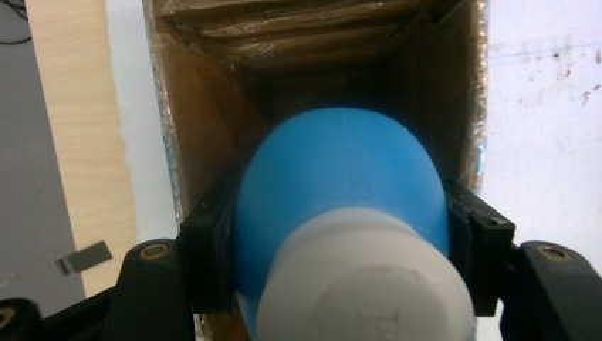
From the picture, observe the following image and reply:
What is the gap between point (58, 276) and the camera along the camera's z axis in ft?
3.478

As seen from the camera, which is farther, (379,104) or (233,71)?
(379,104)

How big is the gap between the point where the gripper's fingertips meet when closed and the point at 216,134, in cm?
6.0

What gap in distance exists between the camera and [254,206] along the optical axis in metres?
0.079

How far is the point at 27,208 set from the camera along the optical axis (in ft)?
3.394

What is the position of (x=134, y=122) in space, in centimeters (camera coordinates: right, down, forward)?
(-15.5, -4.5, 28.5)

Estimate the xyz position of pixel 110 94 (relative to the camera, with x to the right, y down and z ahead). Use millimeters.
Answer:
(-180, -72, 288)

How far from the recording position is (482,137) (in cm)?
9.6

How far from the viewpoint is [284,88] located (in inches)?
10.14

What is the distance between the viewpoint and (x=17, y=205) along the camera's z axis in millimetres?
1037

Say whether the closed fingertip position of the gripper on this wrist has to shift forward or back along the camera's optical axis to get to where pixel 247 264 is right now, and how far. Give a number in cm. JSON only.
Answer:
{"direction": "back", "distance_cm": 3.6}

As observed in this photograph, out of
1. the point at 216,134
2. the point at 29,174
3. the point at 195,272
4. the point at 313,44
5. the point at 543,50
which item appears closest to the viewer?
the point at 195,272

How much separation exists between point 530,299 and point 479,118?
2.16 inches

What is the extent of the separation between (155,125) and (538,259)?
29.2 cm

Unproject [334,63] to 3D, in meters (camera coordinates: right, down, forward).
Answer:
(0.022, -0.073, 0.209)

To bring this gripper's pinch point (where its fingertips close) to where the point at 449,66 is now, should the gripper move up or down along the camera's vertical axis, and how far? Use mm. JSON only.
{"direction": "up", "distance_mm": 44}

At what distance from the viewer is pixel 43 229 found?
1.040m

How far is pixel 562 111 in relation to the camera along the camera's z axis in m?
0.250

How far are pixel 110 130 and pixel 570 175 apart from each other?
413mm

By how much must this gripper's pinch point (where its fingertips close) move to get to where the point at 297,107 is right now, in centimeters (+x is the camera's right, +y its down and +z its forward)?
(-1.3, -6.1, 14.6)

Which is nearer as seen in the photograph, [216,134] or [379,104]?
[216,134]

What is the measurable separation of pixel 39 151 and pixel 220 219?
125.6 cm

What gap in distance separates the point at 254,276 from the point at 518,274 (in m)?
0.060

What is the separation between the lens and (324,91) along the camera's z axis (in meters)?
0.256

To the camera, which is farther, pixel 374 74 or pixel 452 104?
pixel 374 74

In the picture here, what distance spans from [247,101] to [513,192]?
0.234 meters

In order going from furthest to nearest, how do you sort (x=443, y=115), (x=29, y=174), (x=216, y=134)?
(x=29, y=174)
(x=216, y=134)
(x=443, y=115)
